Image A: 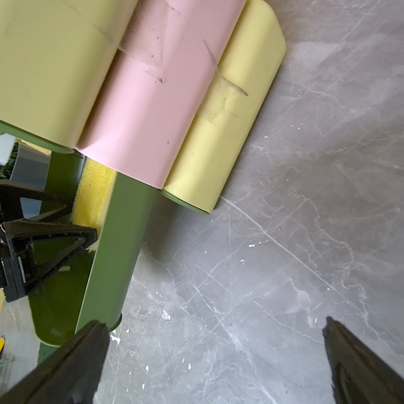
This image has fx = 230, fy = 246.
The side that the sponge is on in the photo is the left.
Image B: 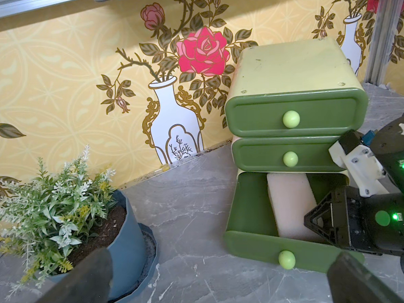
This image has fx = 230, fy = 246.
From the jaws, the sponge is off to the right as seen in the photo.
